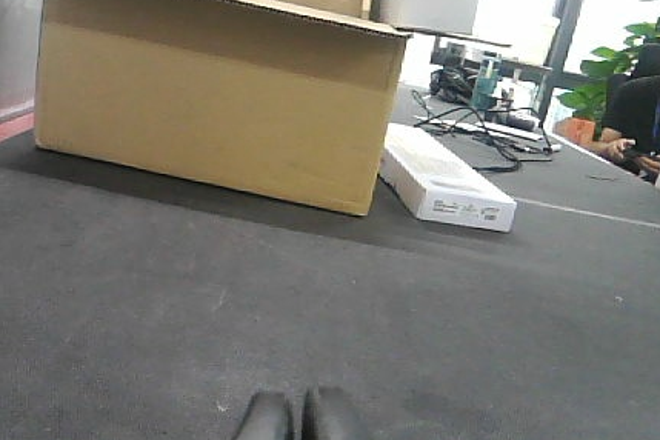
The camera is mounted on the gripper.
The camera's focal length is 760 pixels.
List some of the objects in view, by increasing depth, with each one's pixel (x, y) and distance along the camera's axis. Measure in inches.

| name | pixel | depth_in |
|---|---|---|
| white box | [433, 182] | 43.0 |
| black cable | [506, 148] | 75.6 |

